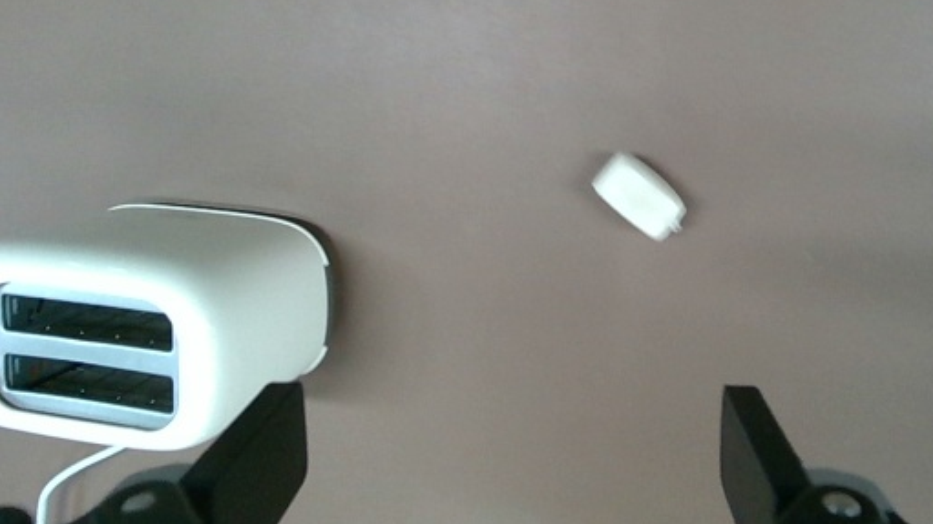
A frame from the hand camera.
The cream toaster at (150, 327) sits 47.1 centimeters from the camera.
The physical length of the bun at (636, 194) comes to roughly 7.2 centimeters.
The real-world width of the bun at (636, 194) is close to 4.0 centimeters.
The distance between the lens and the bun at (636, 194) is 51.3 centimeters.
